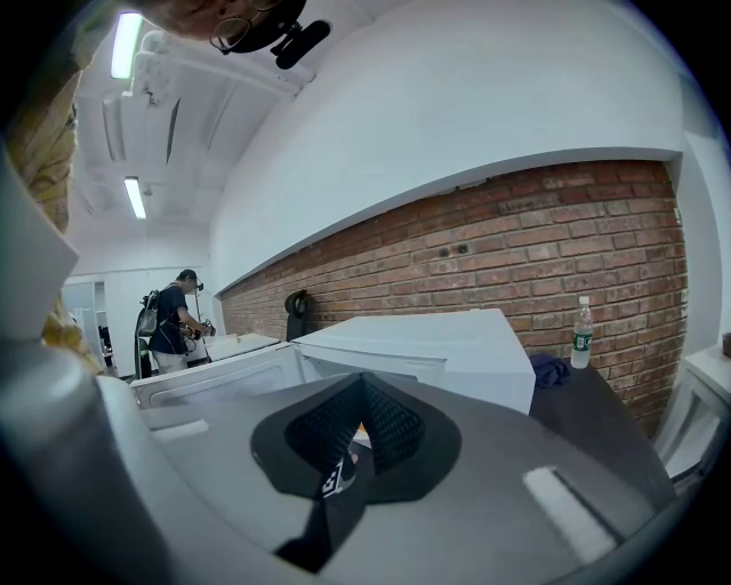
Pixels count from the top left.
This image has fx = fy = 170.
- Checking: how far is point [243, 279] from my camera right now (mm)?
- 2007 millimetres
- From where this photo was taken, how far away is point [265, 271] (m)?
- 1.557 metres
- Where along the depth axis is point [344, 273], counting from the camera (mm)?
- 942 millimetres
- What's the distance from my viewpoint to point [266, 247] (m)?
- 1.210 metres
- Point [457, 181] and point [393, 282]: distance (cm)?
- 47.9 centimetres
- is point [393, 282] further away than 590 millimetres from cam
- Yep
